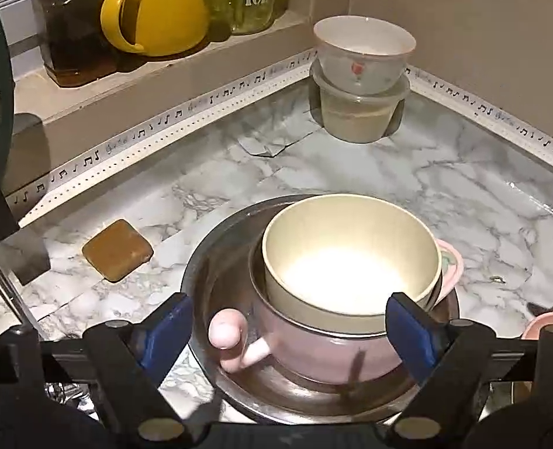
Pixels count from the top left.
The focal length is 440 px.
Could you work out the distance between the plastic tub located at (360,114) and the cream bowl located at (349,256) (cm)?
22 centimetres.
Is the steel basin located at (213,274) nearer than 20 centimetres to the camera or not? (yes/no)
No.
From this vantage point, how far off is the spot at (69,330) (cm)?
32 centimetres.
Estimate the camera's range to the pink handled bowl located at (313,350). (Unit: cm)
24 centimetres.
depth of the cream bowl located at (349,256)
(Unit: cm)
32 centimetres.
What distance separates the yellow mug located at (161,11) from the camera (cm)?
34 centimetres.
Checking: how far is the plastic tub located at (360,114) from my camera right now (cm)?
48 centimetres.
